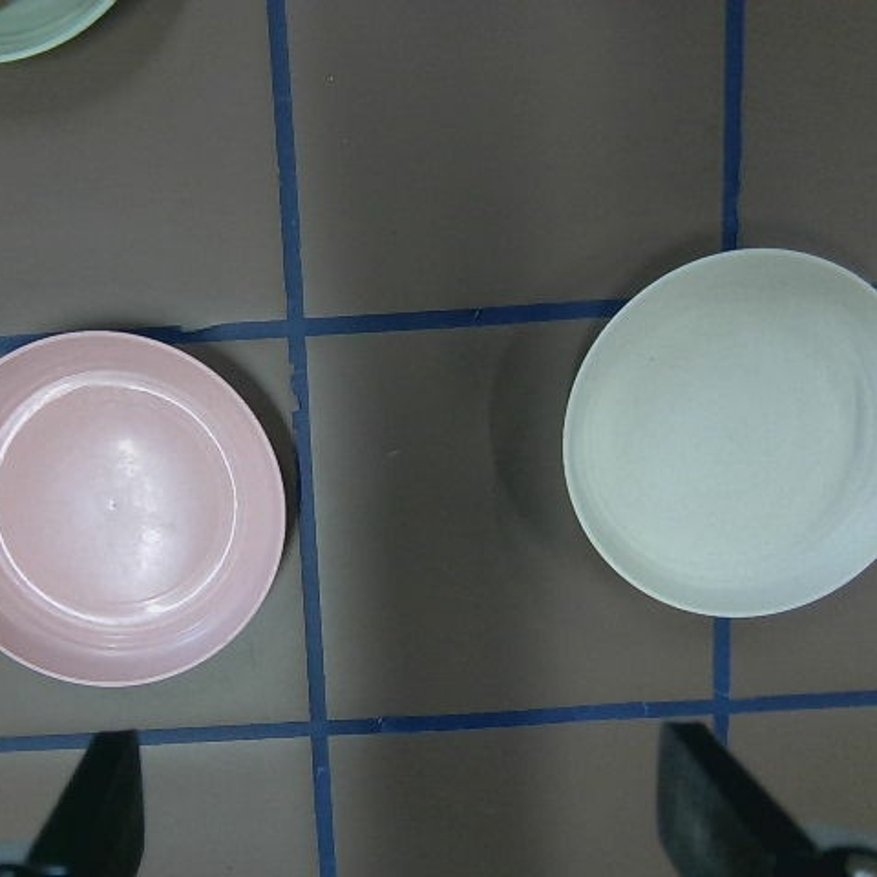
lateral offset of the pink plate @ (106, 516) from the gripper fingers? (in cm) 14.3 centimetres left, more or less.
